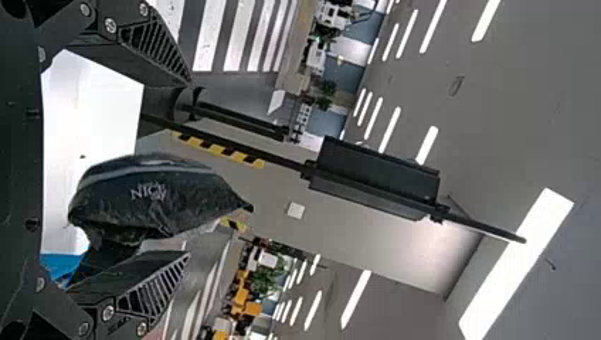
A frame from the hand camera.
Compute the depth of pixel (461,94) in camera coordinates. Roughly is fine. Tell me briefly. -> The camera's distance to pixel (461,94) comes out to 3.8 metres.
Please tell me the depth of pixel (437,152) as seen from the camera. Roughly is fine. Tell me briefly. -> Measured from the camera, pixel (437,152) is 3.9 metres away.
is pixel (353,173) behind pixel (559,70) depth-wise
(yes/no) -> no
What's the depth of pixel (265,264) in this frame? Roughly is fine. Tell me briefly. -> The range from the camera to pixel (265,264) is 9.6 metres.
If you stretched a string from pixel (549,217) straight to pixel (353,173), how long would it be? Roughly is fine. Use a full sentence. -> A string stretched from pixel (549,217) to pixel (353,173) would measure 1.3 metres.
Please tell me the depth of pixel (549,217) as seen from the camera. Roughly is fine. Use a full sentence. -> The estimated depth of pixel (549,217) from the camera is 1.9 metres.
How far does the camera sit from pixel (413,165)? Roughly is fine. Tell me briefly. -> Pixel (413,165) has a depth from the camera of 1.8 metres.
